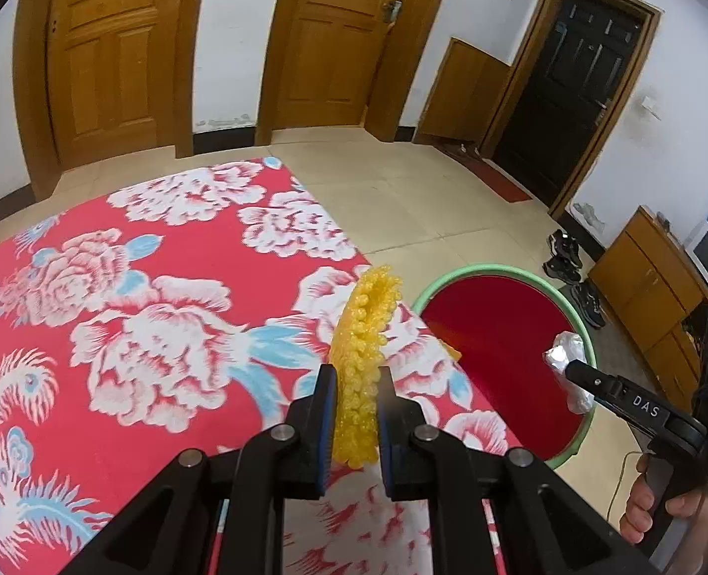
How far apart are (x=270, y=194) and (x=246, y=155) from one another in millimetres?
1374

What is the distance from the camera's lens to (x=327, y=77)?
1.634 m

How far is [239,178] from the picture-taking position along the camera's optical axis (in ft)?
1.036

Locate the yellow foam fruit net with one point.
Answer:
(362, 345)

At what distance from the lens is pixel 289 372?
182 mm

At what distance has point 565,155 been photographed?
5.814 ft

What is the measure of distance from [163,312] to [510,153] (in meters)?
2.780

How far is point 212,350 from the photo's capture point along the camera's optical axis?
179mm

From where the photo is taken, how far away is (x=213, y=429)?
0.147m

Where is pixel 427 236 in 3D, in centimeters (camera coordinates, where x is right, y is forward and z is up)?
(31.9, 130.0, 22.4)

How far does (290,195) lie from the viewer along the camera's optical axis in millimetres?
310

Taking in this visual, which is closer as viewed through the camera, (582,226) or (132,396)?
(132,396)

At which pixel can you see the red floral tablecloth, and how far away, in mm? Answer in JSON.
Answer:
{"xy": [164, 284], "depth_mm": 203}

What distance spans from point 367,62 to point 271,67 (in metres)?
0.799

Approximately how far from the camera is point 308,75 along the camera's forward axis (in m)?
1.554

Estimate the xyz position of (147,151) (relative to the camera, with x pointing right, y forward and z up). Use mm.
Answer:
(-1183, 1331, 787)

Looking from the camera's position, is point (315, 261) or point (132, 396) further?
point (315, 261)

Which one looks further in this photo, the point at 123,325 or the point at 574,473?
the point at 574,473

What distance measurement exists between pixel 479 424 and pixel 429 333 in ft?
0.258
